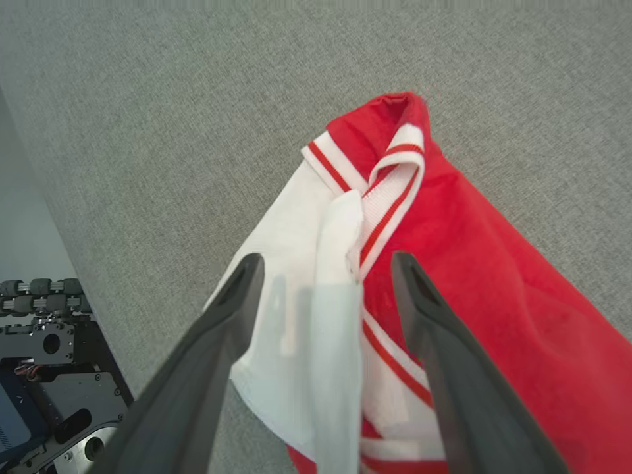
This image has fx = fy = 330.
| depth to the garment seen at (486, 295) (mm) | 130 |
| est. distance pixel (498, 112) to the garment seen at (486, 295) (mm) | 90 |
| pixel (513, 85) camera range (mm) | 156 |
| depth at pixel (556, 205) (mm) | 139 |
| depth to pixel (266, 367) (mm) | 142 |
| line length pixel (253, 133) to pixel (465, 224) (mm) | 110 |
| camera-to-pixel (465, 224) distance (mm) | 138 |
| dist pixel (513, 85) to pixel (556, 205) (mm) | 64 |
